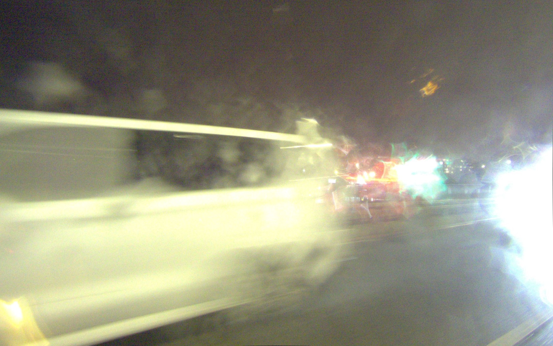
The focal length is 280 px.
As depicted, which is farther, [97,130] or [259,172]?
[259,172]

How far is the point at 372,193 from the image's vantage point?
41.5ft

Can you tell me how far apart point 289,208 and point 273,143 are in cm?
67

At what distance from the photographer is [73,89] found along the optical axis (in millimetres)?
1976

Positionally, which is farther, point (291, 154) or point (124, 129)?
point (291, 154)

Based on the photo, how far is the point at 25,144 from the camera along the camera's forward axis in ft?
6.49

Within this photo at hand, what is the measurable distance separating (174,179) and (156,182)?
0.14 metres

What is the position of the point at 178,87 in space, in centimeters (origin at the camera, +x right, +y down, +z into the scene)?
(-82, -69, 233)

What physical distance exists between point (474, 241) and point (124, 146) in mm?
7414

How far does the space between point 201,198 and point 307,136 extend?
1.42 meters

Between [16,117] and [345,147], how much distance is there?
10.3 feet

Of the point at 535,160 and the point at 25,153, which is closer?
the point at 25,153

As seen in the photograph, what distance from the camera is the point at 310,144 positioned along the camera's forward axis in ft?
10.9

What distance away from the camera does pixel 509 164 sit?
26.8 meters

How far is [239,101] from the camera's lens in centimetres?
270

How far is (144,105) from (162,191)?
70cm

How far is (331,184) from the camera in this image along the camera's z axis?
3.34 metres

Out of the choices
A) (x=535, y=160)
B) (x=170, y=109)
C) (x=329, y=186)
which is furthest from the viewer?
(x=535, y=160)

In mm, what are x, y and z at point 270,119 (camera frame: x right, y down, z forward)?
(-87, -549, 2930)

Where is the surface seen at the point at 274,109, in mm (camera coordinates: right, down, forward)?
(-41, -635, 2856)

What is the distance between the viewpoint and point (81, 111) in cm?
213

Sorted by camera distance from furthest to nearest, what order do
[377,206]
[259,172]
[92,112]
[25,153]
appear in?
[377,206]
[259,172]
[92,112]
[25,153]

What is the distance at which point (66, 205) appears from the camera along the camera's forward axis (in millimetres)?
2041
